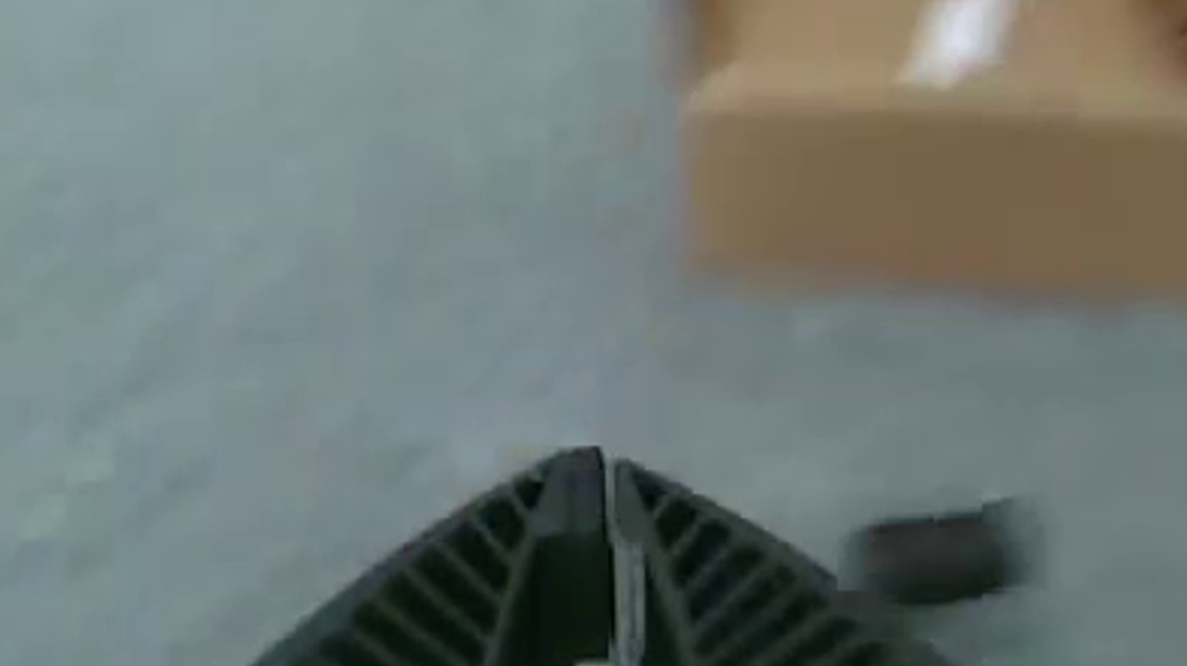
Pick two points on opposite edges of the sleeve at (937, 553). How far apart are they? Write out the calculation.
True size ≈ 1.8 cm
Endpoints: (930, 514), (946, 603)
Size in pixels = √((946 − 930)² + (603 − 514)²) = 90 px
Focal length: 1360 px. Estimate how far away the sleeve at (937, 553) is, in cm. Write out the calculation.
Distance = focal length × true size ÷ size in pixels = 1360 × 1.8 ÷ 90 = 27.2 cm
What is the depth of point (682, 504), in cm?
12.1
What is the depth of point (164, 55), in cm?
40.5
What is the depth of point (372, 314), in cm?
33.6
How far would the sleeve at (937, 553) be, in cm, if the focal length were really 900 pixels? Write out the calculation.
Distance = focal length × true size ÷ size in pixels = 900 × 1.8 ÷ 90 = 18.0 cm
